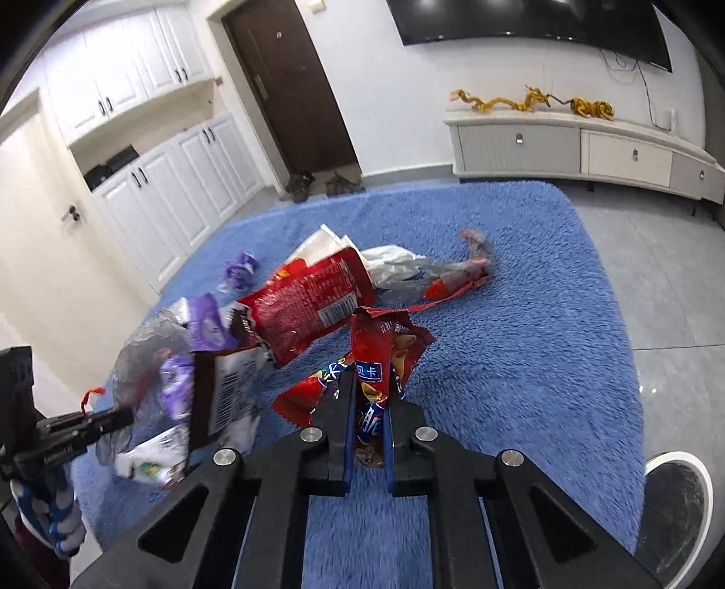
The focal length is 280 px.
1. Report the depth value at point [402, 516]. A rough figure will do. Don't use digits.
eleven centimetres
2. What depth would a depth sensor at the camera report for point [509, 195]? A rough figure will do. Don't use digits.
twenty-eight centimetres
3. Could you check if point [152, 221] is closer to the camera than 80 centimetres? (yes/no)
no
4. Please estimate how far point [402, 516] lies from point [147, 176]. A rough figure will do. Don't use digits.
two hundred thirteen centimetres
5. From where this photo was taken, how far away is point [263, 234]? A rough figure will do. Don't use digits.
forty centimetres
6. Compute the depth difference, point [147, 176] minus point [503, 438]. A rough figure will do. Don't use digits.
one hundred fourteen centimetres
